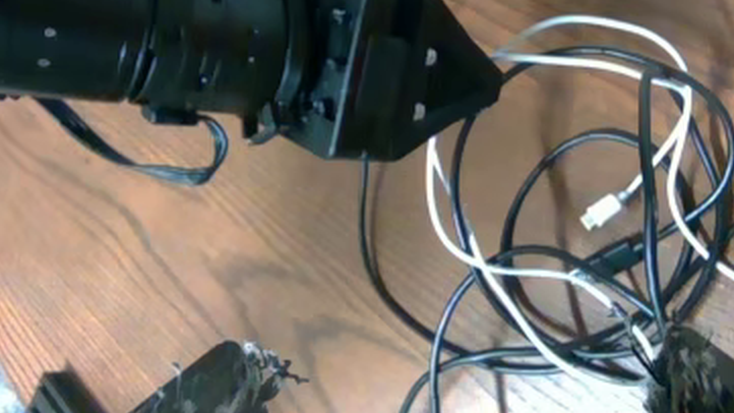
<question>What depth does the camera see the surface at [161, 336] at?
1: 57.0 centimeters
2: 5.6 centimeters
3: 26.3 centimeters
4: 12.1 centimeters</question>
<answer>1</answer>
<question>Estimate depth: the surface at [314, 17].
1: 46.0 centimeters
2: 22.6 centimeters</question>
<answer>2</answer>
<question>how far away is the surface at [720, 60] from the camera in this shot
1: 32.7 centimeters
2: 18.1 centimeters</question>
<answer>1</answer>
